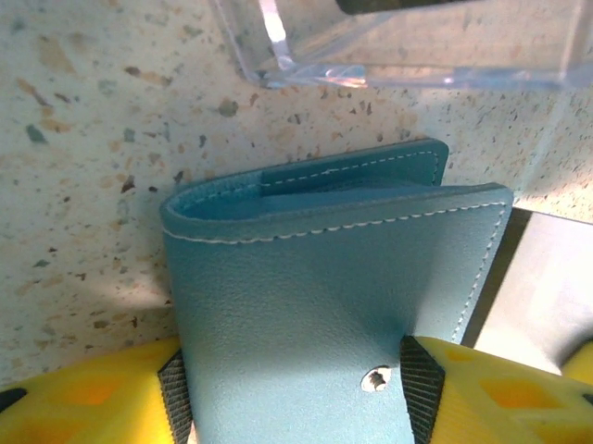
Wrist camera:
1. What depth would a depth sensor at the camera report for the grey block at (547, 287)? Roughly is fine.
9 cm.
2. Find the distance between the spot at pixel (523, 44) and the grey block at (547, 287). Roughly is fine.
7 cm.
3. the slate-blue card holder at (325, 287) further than 20 cm from cam
(Y/N)
N.
4. Measure the straight-line distance from the spot at pixel (346, 89) to the slate-blue card holder at (325, 287). Roughly is fine.
4 cm.
5. What's nearer the camera in this picture, the spot at pixel (31, 23) or the spot at pixel (454, 299)?
The spot at pixel (31, 23).
